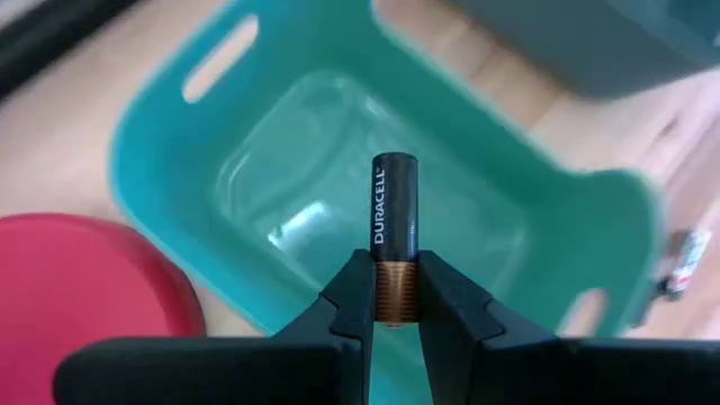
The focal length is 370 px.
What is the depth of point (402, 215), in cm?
10.1
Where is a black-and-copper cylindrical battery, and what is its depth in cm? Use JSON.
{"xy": [394, 218], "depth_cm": 10.1}
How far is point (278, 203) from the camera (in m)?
0.21
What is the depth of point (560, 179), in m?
0.19
